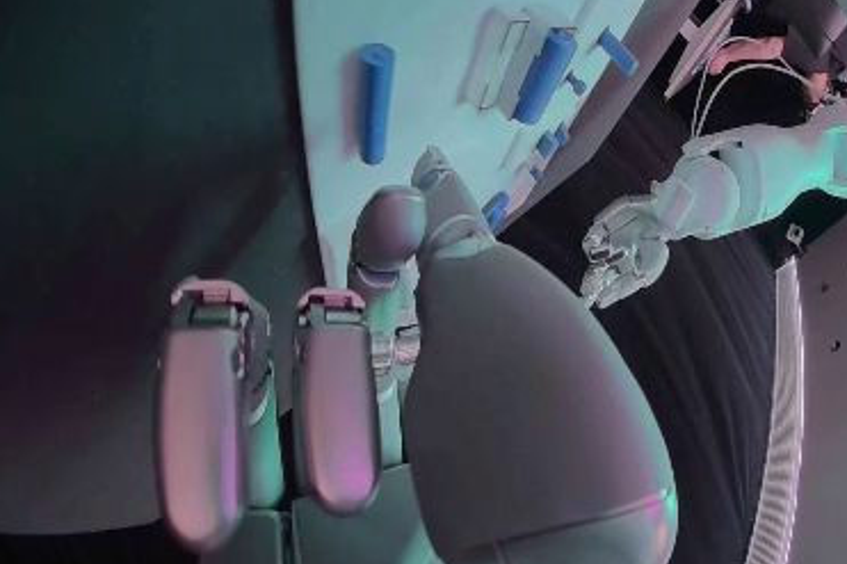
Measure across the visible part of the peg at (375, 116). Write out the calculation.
True size ≈ 4.6 cm
Edges: (375, 44), (375, 163)
Size in the image = 163 - 44 = 119 px
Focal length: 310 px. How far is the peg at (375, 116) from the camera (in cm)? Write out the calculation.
Depth = focal length × true size / size in the image = 310 × 4.6 / 119 = 12.0 cm
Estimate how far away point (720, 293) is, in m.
1.380
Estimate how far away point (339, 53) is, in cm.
10.6
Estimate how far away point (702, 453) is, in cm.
100.1
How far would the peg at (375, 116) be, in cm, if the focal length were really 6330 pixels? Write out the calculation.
Depth = focal length × true size / size in the image = 6330 × 4.6 / 119 = 244.7 cm
